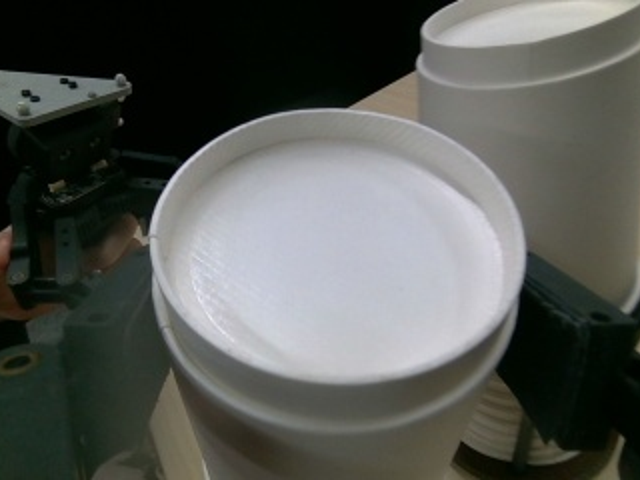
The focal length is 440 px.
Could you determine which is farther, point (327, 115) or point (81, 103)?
point (81, 103)

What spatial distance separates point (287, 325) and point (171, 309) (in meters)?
0.018

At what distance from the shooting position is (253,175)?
0.087 m

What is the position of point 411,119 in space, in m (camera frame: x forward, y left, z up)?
(0.575, -0.117, 0.158)

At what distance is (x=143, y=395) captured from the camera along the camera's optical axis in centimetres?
7.2

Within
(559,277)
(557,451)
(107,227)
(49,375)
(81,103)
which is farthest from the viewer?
(107,227)

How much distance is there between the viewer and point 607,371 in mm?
72

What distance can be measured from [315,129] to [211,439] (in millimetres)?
64

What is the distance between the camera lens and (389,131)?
0.301 ft

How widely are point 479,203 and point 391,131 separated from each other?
2.3 centimetres

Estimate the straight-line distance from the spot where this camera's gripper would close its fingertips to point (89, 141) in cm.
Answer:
18.1

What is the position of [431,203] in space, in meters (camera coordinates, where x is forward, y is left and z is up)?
(0.084, -0.021, 0.007)

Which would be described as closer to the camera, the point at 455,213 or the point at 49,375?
the point at 49,375

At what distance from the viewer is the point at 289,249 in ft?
0.252

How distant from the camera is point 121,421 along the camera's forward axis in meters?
0.067

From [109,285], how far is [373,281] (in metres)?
0.046

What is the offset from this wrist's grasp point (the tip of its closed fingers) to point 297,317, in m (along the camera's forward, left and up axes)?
(-0.043, 0.004, -0.006)

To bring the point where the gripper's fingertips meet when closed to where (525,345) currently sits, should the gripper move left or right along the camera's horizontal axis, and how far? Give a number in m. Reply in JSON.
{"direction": "right", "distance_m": 0.037}

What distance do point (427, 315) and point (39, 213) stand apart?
0.757 ft

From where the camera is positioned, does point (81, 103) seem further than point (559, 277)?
Yes

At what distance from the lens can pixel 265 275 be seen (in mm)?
74

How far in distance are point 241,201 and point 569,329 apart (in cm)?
6.0

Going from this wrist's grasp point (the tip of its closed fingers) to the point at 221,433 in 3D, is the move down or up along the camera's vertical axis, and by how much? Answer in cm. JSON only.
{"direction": "down", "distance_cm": 2.5}

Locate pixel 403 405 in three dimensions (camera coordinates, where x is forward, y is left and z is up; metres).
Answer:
(0.060, -0.011, -0.023)

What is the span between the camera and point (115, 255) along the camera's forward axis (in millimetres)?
262

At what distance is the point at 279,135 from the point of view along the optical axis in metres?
0.092

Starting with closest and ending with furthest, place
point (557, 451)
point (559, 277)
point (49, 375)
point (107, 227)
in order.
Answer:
point (49, 375), point (559, 277), point (557, 451), point (107, 227)
